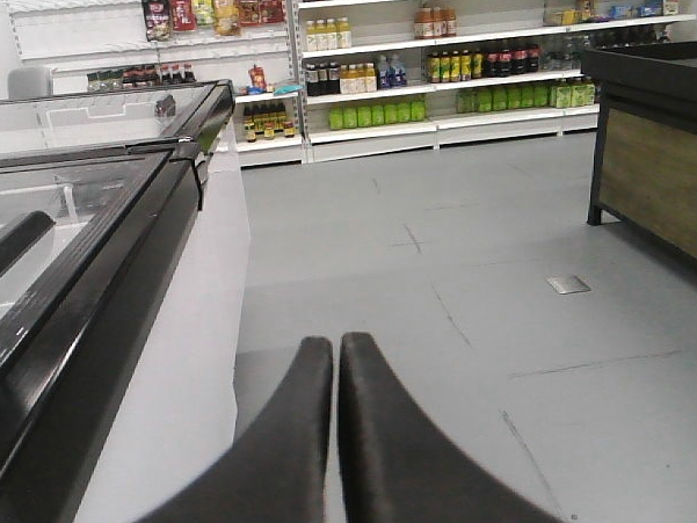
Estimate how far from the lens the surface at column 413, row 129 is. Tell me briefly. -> That's 3.99 m.
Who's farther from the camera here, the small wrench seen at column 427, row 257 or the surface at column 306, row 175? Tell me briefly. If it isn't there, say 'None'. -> None
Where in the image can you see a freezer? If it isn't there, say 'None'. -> column 107, row 281
